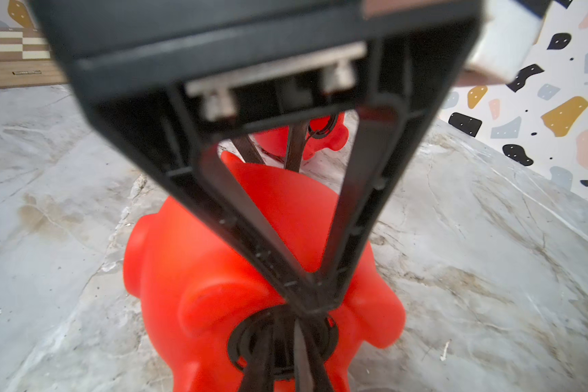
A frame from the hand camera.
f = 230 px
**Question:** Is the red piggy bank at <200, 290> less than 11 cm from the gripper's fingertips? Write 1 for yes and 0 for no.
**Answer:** 1

